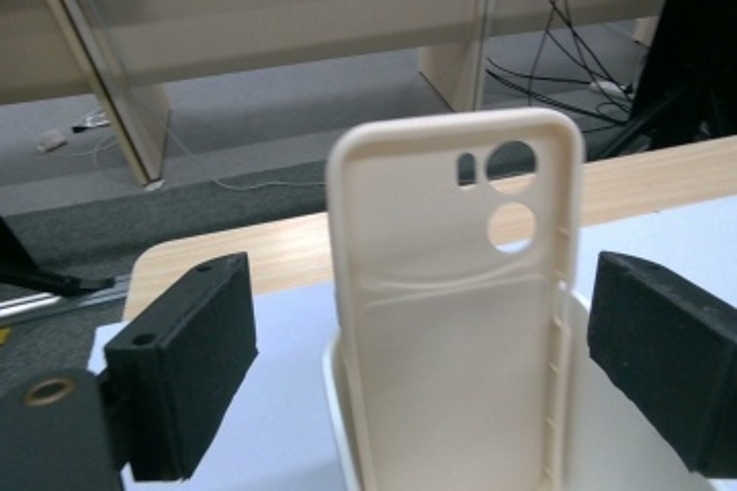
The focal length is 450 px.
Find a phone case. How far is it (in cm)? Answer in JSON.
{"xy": [449, 307], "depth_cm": 15.9}
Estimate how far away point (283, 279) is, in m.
0.33
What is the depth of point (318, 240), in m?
0.36
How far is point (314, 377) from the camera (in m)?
0.25
